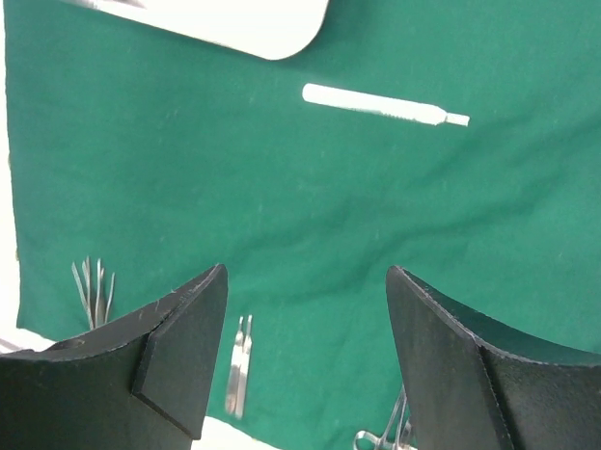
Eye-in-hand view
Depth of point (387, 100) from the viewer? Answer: 28.3cm
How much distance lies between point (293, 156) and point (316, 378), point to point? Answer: 21.1cm
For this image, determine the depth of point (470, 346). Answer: 7.2cm
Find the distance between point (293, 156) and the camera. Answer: 31.9cm
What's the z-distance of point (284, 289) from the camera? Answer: 35.0cm
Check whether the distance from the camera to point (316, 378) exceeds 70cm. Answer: no
